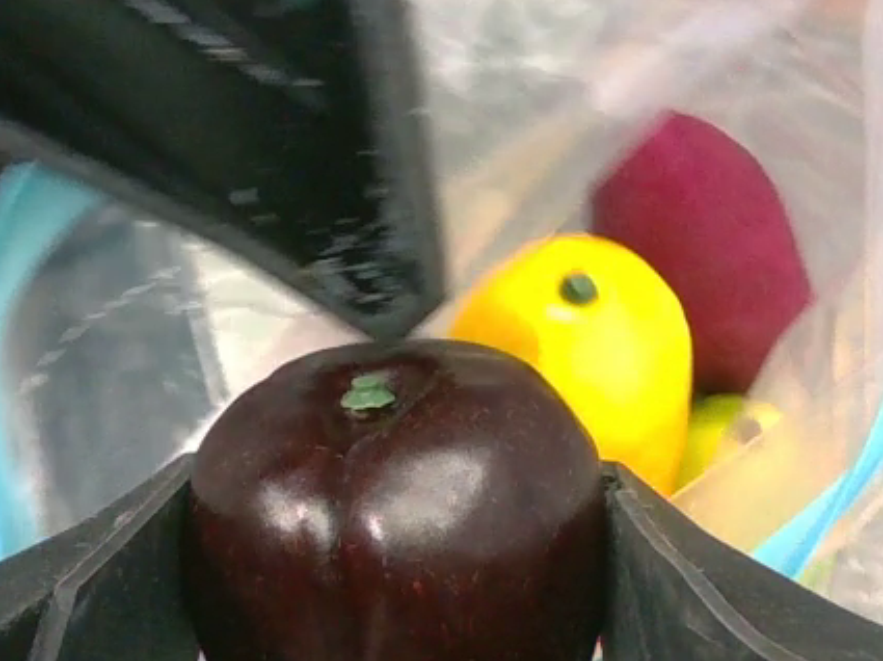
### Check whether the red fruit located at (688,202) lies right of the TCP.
yes

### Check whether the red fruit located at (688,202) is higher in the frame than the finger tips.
yes

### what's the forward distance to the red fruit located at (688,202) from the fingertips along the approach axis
roughly 3.7 inches

